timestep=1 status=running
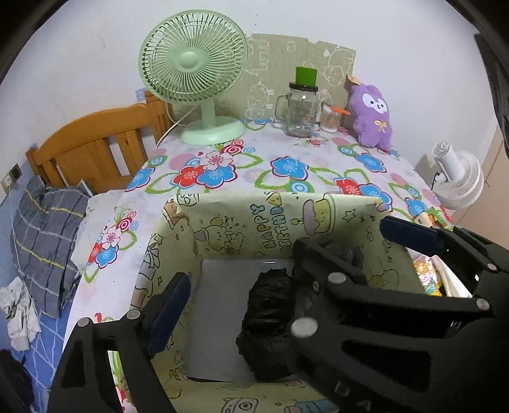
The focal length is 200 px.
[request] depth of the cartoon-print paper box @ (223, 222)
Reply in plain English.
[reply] Estimated at 17.3cm.
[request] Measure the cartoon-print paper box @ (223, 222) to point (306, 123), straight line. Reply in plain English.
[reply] Estimated: 39.1cm.
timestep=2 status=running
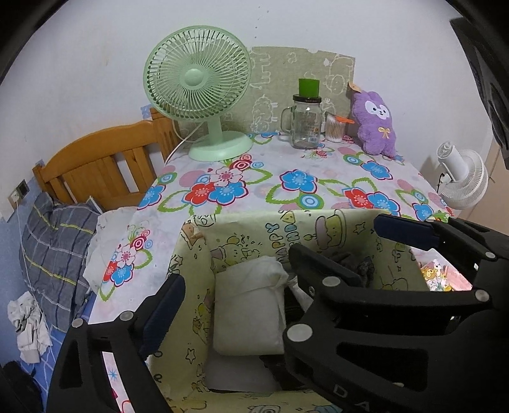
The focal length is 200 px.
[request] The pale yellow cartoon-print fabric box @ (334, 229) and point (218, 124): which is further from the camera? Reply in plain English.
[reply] Point (218, 124), I'd say.
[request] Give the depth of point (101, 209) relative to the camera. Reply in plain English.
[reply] Roughly 68.8cm from the viewpoint.
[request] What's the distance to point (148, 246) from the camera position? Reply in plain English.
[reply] Depth: 27.3cm.
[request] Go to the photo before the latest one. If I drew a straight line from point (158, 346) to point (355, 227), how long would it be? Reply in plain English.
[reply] 18.7cm or so.
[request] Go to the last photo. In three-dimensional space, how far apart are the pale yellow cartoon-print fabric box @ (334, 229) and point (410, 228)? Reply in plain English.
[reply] It's about 7.5cm.
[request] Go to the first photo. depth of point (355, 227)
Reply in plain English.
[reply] Roughly 17.8cm from the viewpoint.
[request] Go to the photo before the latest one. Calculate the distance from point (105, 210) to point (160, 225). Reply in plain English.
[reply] My estimate is 41.0cm.
